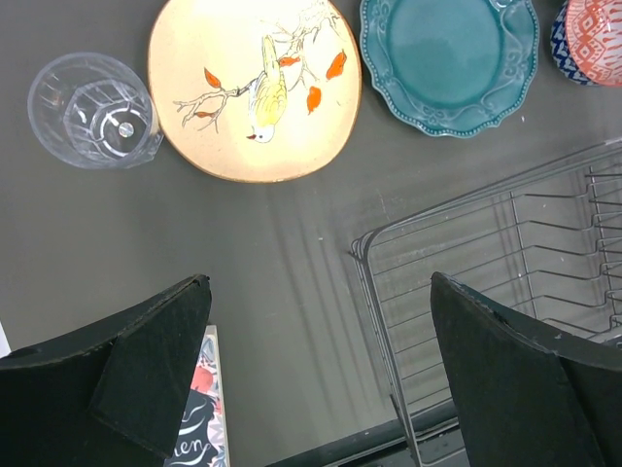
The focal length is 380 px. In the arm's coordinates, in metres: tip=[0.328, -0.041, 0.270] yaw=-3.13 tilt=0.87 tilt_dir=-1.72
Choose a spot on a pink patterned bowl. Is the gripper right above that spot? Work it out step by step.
Pink patterned bowl: pixel (593, 19)
Going straight down, the gripper lands at: (275, 249)
Gap right in the image ≈ 0.324 m
Gap up in the image ≈ 0.236 m
Image right, in the arm's axes = (cos(yaw), sin(yaw)) = (cos(-3.13), sin(-3.13)) = (-1.000, -0.012)
Image up, in the arm's axes = (-sin(yaw), cos(yaw)) = (0.012, -1.000)
Move = gap right · image right + gap up · image up = 0.324 · (-1.000, -0.012) + 0.236 · (0.012, -1.000) = (-0.321, -0.240) m
New position = tip + move = (0.328, -0.041) + (-0.321, -0.240) = (0.007, -0.281) m
Length of the move = √((-0.321)² + (-0.240)²) = 0.401 m
Lined up (within 0.02 m)? 0.401 ≥ 0.02, so no
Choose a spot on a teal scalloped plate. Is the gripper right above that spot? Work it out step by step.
Teal scalloped plate: pixel (452, 63)
Going straight down, the gripper lands at: (275, 249)
Gap right in the image ≈ 0.192 m
Gap up in the image ≈ 0.201 m
Image right, in the arm's axes = (cos(yaw), sin(yaw)) = (cos(-3.13), sin(-3.13)) = (-1.000, -0.012)
Image up, in the arm's axes = (-sin(yaw), cos(yaw)) = (0.012, -1.000)
Move = gap right · image right + gap up · image up = 0.192 · (-1.000, -0.012) + 0.201 · (0.012, -1.000) = (-0.190, -0.203) m
New position = tip + move = (0.328, -0.041) + (-0.190, -0.203) = (0.138, -0.244) m
Length of the move = √((-0.190)² + (-0.203)²) = 0.278 m
Lined up (within 0.02 m)? 0.278 ≥ 0.02, so no
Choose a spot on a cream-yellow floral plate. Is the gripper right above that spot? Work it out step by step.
Cream-yellow floral plate: pixel (256, 78)
Going straight down, the gripper lands at: (275, 249)
Gap right in the image ≈ -0.019 m
Gap up in the image ≈ 0.169 m
Image right, in the arm's axes = (cos(yaw), sin(yaw)) = (cos(-3.13), sin(-3.13)) = (-1.000, -0.012)
Image up, in the arm's axes = (-sin(yaw), cos(yaw)) = (0.012, -1.000)
Move = gap right · image right + gap up · image up = -0.019 · (-1.000, -0.012) + 0.169 · (0.012, -1.000) = (0.021, -0.169) m
New position = tip + move = (0.328, -0.041) + (0.021, -0.169) = (0.349, -0.210) m
Length of the move = √(0.021² + (-0.169)²) = 0.170 m
Lined up (within 0.02 m)? 0.170 ≥ 0.02, so no
